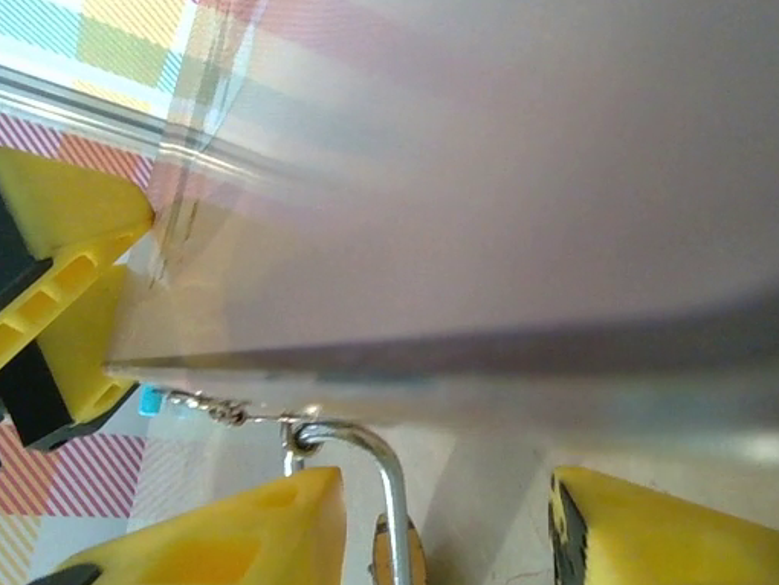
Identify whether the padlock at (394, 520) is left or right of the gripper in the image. Left.
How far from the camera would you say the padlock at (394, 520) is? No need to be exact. ~150 mm.
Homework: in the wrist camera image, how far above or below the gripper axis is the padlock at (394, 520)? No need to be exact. 52 mm down.
